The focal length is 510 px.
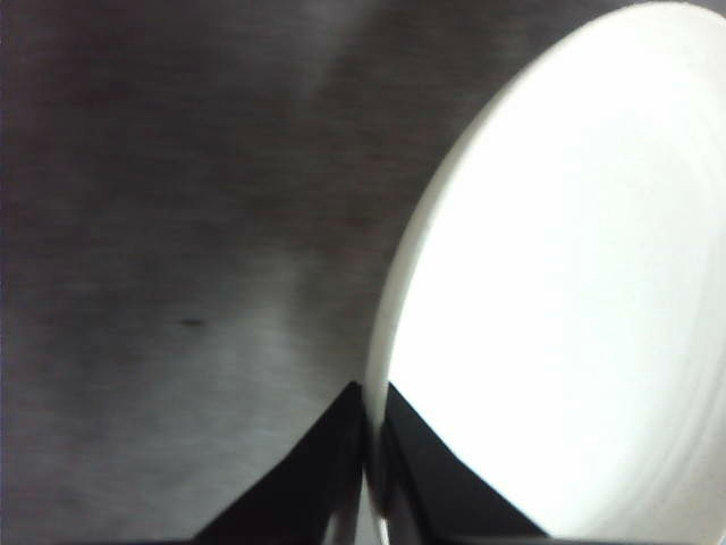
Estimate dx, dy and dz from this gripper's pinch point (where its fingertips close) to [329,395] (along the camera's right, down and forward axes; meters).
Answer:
(-0.015, 0.012, 0.051)

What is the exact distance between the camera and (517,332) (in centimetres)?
15.5

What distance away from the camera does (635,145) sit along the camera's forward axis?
158 millimetres

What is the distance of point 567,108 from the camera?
134mm

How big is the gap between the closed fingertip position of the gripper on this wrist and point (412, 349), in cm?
1.4

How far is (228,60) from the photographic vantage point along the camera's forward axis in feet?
0.421

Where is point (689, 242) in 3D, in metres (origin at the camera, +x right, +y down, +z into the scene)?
(0.120, -0.012, 0.196)

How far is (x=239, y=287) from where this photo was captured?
145 mm

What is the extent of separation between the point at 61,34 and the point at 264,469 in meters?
0.130

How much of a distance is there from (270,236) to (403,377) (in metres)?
0.055

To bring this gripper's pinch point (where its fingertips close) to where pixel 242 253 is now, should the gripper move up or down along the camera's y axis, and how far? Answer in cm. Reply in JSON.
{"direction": "up", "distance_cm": 3.5}

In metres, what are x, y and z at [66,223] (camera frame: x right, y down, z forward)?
(-0.069, -0.011, 0.117)

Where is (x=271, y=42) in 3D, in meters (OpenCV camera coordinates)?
(-0.026, -0.059, 0.133)

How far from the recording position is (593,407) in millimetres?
188

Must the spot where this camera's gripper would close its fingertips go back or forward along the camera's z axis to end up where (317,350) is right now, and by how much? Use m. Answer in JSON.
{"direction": "forward", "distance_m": 0.043}

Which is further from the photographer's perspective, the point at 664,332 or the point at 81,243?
the point at 664,332

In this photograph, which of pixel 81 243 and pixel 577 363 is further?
pixel 577 363

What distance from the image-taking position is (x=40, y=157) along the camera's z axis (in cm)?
11.1

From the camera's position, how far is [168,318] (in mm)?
136

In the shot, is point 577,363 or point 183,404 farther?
point 577,363

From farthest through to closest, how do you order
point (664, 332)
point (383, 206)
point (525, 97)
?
point (664, 332) → point (383, 206) → point (525, 97)

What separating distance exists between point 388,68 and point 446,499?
0.124 metres

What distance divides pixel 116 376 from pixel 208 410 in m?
0.028

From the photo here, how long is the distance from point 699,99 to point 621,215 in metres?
0.042

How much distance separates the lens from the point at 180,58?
0.122m

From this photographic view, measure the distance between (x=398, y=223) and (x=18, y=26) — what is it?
0.111 m

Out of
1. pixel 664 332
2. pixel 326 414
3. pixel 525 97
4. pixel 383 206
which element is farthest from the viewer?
pixel 664 332
